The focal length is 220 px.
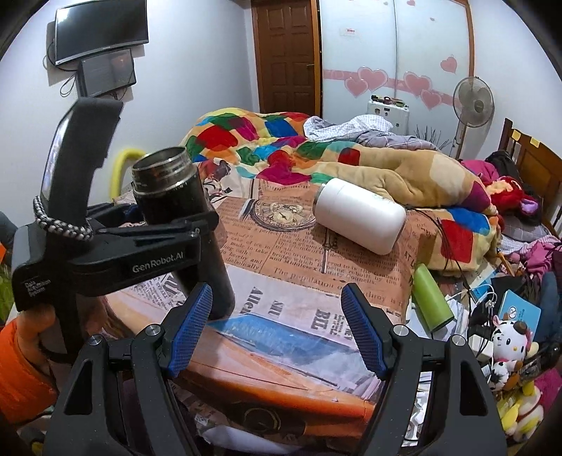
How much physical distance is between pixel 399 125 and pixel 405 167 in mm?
1220

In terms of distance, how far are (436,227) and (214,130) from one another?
0.880 m

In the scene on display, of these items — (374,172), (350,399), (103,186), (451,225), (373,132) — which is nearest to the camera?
(350,399)

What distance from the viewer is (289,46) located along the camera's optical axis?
1.938 meters

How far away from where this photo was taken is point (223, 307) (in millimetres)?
260

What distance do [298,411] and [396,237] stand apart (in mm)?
261

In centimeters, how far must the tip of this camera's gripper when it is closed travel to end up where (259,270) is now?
19.9

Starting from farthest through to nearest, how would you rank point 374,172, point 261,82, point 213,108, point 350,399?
point 261,82 > point 213,108 > point 374,172 > point 350,399

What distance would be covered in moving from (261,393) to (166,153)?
0.878ft

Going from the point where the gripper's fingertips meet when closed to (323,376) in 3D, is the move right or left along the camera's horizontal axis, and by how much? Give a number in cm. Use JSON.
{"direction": "right", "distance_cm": 5.5}

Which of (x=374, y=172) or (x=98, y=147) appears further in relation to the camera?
(x=374, y=172)

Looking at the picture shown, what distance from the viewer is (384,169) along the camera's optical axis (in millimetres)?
625

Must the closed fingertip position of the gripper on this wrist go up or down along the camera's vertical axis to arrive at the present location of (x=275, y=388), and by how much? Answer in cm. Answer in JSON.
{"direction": "down", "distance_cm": 14.1}

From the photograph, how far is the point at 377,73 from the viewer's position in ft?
4.671

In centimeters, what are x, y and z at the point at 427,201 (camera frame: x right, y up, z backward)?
(45.8, 9.3, -52.7)

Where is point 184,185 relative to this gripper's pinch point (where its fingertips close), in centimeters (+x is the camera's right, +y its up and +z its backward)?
(-7.1, 7.3, -2.7)

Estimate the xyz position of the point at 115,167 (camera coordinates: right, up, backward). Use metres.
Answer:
(-1.038, 0.421, -1.086)

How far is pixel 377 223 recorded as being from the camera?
0.914ft

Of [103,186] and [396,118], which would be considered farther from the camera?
[396,118]

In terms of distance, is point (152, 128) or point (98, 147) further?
point (152, 128)

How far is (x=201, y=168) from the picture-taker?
0.694 meters

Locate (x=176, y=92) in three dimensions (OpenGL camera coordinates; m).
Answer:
(-0.823, 1.170, -1.408)

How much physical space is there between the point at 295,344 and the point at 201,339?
0.403ft

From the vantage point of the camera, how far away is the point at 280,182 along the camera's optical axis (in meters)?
0.660

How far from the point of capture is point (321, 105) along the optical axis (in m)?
1.851

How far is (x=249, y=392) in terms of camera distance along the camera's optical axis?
7.95 inches

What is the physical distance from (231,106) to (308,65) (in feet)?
3.570
